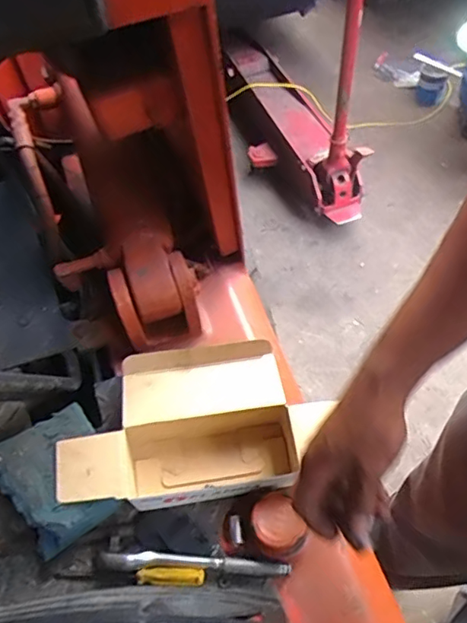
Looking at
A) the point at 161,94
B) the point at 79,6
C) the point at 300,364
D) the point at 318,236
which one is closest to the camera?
the point at 79,6

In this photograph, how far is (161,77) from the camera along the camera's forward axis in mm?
473

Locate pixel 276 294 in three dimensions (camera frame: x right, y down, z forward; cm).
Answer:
(12.8, -5.0, 160.8)

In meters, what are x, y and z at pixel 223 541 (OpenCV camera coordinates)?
(-0.011, 0.245, 0.571)

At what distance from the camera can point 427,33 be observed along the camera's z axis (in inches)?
92.32

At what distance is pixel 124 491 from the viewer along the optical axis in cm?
53.7

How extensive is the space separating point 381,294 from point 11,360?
1.150m

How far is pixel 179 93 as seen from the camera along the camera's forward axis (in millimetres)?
490

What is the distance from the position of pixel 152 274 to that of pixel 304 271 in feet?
3.567

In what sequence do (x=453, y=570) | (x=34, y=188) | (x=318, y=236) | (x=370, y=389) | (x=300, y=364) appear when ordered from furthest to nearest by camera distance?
(x=318, y=236), (x=300, y=364), (x=453, y=570), (x=34, y=188), (x=370, y=389)

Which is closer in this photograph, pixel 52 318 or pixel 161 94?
pixel 161 94

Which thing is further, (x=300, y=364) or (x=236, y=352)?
(x=300, y=364)

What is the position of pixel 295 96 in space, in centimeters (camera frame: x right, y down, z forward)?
(20.6, -71.2, 180.2)

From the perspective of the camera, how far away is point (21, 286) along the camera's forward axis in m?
0.711

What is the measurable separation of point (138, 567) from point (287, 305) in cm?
110.3

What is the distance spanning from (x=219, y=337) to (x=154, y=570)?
281mm

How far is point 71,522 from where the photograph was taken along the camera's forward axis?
536 millimetres

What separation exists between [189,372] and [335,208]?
3.843ft

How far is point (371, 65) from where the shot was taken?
7.747 ft

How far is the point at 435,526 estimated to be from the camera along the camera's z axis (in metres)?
0.717

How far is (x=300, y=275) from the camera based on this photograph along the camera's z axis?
1.647 meters

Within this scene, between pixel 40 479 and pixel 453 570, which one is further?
pixel 453 570

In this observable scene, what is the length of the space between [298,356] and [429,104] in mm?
1227
